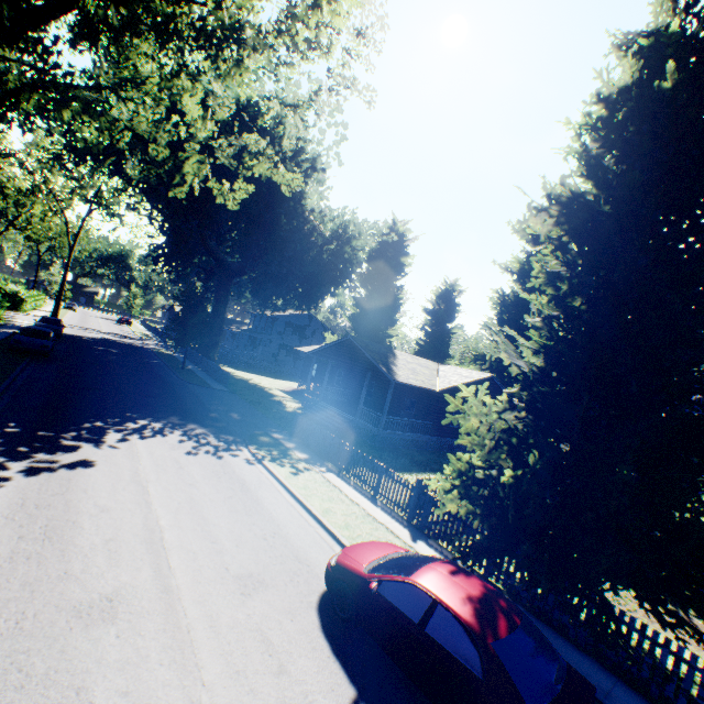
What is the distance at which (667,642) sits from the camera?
711 cm

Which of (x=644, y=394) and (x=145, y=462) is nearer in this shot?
(x=644, y=394)

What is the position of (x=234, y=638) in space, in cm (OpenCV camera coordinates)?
(-199, 487, 598)

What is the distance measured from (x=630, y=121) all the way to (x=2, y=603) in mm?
14318

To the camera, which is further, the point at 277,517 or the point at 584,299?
the point at 277,517

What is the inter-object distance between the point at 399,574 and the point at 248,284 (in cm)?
4290

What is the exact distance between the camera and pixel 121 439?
42.8 feet

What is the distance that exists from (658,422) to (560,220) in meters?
5.37

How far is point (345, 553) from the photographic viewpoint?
773 cm

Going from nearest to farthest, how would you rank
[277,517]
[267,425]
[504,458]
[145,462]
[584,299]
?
[584,299] < [504,458] < [277,517] < [145,462] < [267,425]

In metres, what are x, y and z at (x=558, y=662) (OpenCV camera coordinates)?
(3.24, 4.88, 5.53)

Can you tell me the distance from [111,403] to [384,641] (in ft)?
54.2

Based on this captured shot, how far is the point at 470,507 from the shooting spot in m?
8.58

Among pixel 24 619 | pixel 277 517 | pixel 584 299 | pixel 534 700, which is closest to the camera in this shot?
pixel 534 700

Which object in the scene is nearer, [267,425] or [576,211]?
[576,211]

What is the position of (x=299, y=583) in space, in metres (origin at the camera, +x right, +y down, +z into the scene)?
(-1.16, 5.12, 7.79)

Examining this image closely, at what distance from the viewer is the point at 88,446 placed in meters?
11.8

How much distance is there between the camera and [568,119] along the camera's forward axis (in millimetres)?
9773

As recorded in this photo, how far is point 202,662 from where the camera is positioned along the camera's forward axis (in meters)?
5.41

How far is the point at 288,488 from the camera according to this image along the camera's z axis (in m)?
12.5

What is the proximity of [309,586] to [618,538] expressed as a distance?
21.4ft

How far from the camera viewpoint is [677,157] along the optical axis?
26.5 ft

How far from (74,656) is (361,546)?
5.20 meters
